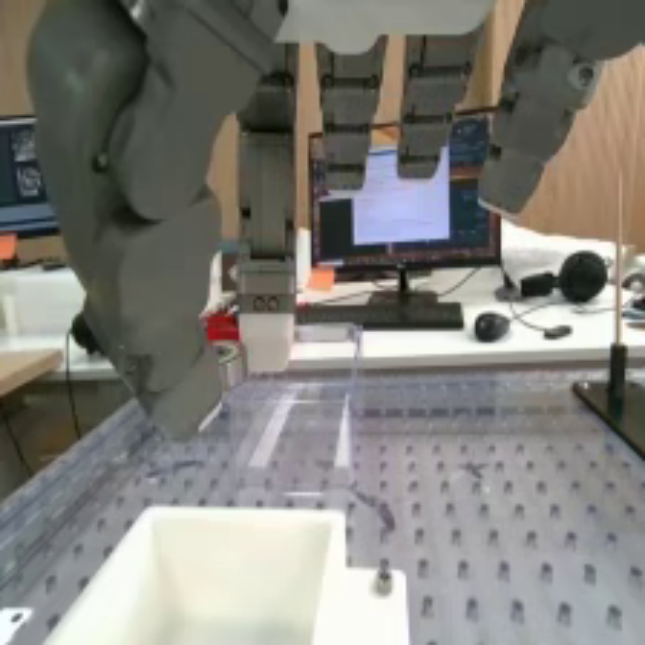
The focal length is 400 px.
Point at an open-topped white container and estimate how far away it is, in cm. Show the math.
Location: (234, 554)
Endpoints: (96, 575), (404, 575)
Apparent span = 404 - 96 = 308 px
Actual span ≈ 15.6 cm
Depth = focal length × actual span / apparent span = 400 × 15.6 / 308 = 20.3 cm
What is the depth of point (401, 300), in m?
1.10
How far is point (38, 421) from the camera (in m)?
0.86
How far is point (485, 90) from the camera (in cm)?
240.8
